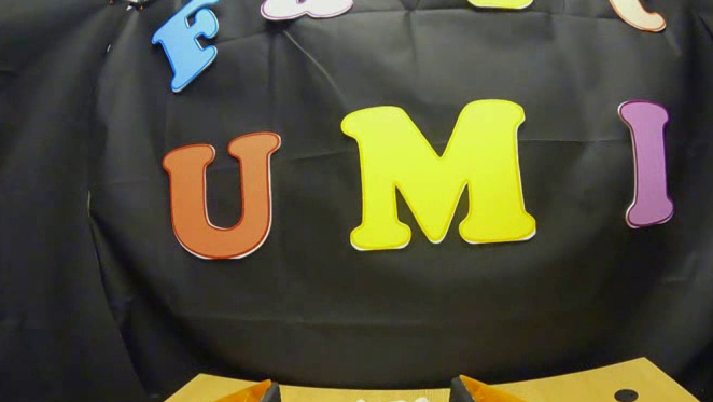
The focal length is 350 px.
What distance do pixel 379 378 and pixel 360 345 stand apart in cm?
9.4

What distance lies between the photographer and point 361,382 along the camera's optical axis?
611 mm

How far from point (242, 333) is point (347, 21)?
2.669ft

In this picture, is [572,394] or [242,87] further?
[242,87]

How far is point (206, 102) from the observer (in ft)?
2.38

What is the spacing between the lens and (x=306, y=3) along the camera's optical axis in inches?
27.70

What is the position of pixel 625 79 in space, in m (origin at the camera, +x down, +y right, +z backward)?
(-0.312, 0.543, -0.510)

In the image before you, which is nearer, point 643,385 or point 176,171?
point 643,385

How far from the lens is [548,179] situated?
56.6 cm

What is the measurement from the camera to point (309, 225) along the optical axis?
648 mm

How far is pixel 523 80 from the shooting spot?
59.5 cm

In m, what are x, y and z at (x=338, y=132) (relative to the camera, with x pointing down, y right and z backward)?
(-0.152, -0.035, -0.655)

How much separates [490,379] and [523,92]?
0.66m

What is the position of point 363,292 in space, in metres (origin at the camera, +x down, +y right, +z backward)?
(0.192, 0.012, -0.619)

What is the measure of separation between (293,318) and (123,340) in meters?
0.54

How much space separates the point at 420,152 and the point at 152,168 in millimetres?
621

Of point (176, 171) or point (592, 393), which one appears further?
point (176, 171)

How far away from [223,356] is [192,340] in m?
0.10

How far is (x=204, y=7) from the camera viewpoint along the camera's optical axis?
2.488 feet

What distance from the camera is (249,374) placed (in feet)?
2.20

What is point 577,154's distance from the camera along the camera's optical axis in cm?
55.2
